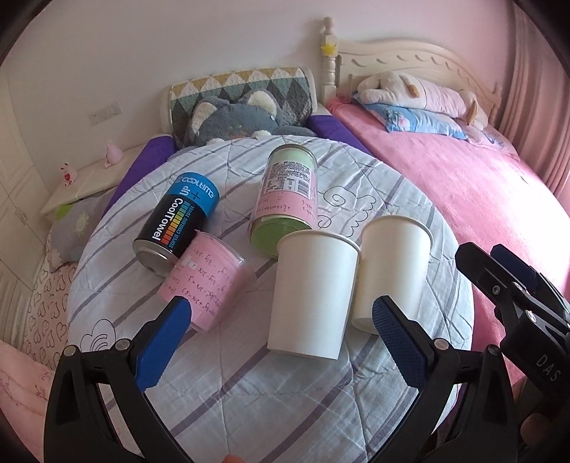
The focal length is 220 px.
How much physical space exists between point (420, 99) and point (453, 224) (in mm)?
823

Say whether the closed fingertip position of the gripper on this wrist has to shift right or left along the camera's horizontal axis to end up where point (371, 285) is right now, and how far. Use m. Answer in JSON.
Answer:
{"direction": "right", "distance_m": 0.070}

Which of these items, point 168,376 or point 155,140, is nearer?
point 168,376

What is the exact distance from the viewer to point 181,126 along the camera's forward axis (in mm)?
870

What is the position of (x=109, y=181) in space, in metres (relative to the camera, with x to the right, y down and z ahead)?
(-0.861, -0.267, 0.840)

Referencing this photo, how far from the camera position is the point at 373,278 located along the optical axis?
0.157 m

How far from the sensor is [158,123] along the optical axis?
1.003 metres

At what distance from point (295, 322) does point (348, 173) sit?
0.264 meters

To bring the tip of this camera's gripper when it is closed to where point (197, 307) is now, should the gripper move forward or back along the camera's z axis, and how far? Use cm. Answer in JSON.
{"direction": "forward", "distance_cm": 2.1}

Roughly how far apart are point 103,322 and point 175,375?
114 mm

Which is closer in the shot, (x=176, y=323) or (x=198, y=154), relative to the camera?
(x=176, y=323)

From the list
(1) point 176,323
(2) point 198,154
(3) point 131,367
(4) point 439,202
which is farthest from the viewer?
(4) point 439,202

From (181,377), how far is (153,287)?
0.105 meters

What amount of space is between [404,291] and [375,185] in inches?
8.38

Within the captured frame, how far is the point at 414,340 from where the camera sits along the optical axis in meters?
0.067

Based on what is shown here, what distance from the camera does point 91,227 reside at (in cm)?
71.0

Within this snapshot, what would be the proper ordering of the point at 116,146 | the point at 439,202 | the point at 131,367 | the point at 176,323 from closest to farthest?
the point at 131,367 < the point at 176,323 < the point at 439,202 < the point at 116,146

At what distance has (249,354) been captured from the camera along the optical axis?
0.165m

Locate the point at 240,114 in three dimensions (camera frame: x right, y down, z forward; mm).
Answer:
(-159, -486, 783)

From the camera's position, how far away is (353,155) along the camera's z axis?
36.9cm

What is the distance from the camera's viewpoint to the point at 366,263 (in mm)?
174

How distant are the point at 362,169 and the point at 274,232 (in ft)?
0.740

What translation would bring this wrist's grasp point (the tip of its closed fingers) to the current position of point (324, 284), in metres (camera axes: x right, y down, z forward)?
(0.031, 0.000, 0.018)

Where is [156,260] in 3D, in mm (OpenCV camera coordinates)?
(-119, 25, 188)

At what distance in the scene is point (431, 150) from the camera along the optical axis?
2.315 feet

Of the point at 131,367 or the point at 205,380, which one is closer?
the point at 131,367

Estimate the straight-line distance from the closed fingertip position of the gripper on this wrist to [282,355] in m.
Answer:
0.075
